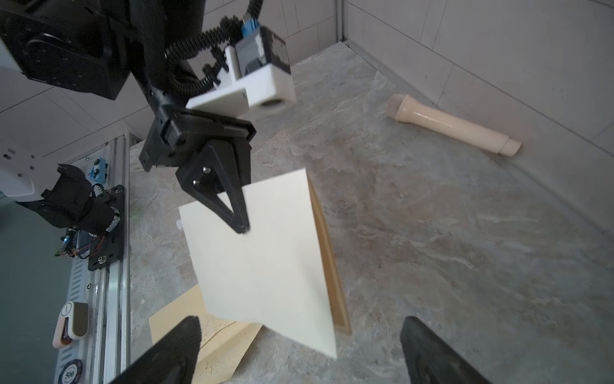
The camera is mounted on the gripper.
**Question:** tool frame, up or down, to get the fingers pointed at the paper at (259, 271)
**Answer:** down

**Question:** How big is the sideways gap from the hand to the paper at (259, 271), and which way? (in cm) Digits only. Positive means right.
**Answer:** -3.3

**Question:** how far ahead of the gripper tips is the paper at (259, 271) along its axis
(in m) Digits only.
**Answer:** 0.096

